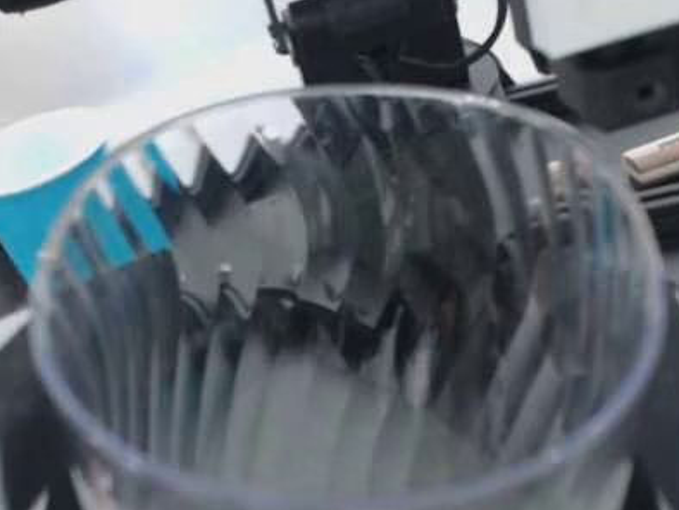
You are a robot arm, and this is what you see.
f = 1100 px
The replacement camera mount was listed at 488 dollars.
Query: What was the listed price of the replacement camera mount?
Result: 488 dollars
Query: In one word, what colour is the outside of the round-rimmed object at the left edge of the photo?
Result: Blue
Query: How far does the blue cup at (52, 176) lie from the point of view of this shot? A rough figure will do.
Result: Seen from the camera, the blue cup at (52, 176) lies at a depth of 59 centimetres.
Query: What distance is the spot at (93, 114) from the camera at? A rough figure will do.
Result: The spot at (93, 114) appears at a camera distance of 63 centimetres.
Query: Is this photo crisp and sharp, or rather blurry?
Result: The photo is rather blurry, with soft detail throughout.
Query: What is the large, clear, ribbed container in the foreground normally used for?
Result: It is normally used for holding a drink.
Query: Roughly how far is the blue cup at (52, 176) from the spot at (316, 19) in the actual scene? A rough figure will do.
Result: The Euclidean distance from the blue cup at (52, 176) to the spot at (316, 19) measures 16 centimetres.
